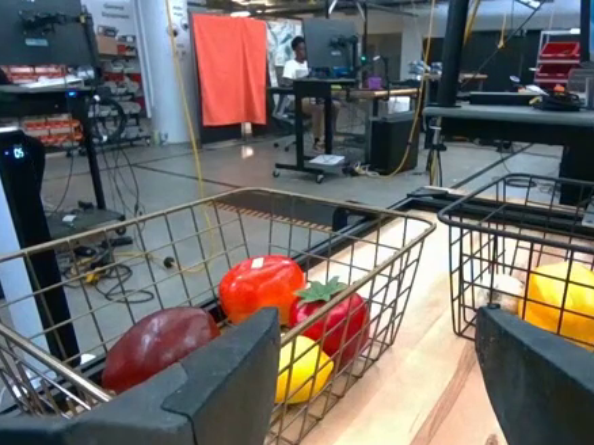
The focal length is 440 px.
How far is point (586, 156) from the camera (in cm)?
95.0
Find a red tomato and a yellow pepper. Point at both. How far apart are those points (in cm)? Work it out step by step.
Red tomato: at (259, 285), depth ≈ 39.6 cm
Yellow pepper: at (545, 286), depth ≈ 38.9 cm
Difference in the image plane ≈ 25.5 cm
Depth difference = 39.6 − 38.9 = 0.7 cm
Straight-line distance = √(difference in the image plane² + depth difference²) = √(25.5² + 0.7²) = 25.5 cm
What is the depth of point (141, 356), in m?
0.290
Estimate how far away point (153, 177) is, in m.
4.494
